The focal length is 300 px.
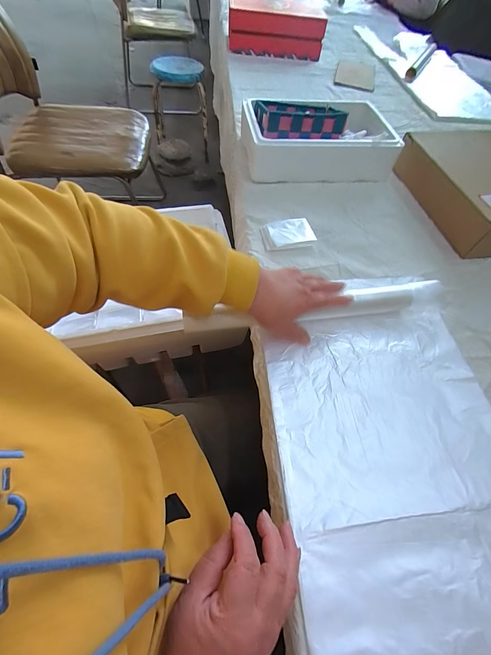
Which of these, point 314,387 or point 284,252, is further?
point 284,252

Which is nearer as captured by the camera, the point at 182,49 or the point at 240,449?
the point at 240,449

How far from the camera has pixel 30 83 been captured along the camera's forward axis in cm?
97.9

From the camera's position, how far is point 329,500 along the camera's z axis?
340 millimetres

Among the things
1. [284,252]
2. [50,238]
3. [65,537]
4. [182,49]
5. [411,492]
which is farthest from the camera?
[182,49]

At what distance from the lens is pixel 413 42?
1100 mm

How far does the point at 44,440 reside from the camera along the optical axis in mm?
186

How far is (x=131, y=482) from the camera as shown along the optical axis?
255 mm

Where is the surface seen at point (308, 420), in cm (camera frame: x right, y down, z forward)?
(8.2, 12.1, 38.7)

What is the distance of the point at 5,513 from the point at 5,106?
2188mm

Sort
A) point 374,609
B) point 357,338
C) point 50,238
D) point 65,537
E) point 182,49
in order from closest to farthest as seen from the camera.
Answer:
point 65,537
point 50,238
point 374,609
point 357,338
point 182,49

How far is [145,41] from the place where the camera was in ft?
5.082

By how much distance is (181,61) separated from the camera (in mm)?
1364

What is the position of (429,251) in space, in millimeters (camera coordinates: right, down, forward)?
(350, -144, 566)

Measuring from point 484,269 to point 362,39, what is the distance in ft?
3.681

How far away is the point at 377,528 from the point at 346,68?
127.7cm

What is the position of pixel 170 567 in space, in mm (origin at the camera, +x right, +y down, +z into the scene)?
(-69, 222, 277)

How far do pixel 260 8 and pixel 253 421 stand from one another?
3.918 feet

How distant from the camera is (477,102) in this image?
2.939 feet

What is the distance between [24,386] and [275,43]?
1259 millimetres

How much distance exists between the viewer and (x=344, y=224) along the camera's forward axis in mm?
583

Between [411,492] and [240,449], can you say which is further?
[240,449]

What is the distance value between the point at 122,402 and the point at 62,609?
13.7 centimetres
